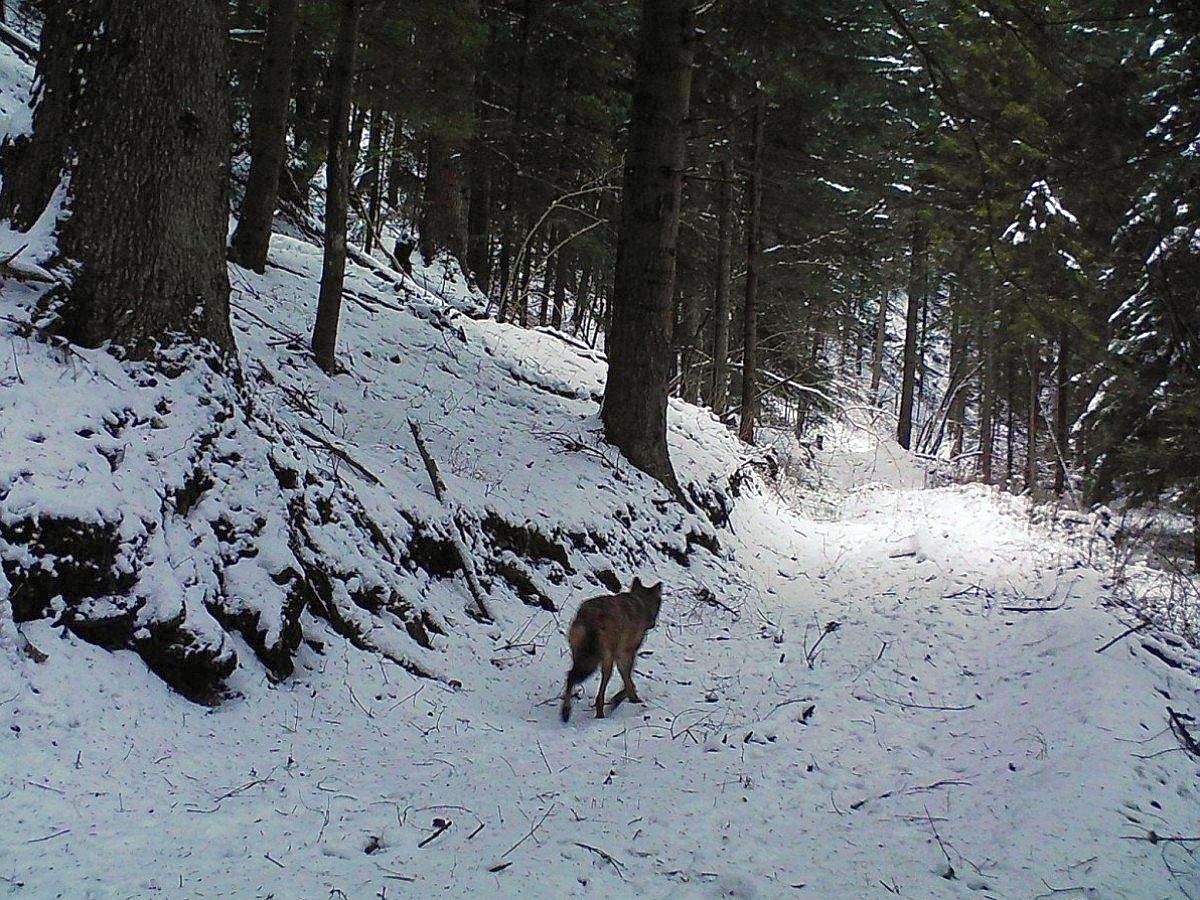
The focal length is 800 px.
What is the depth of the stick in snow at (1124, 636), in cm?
568.8
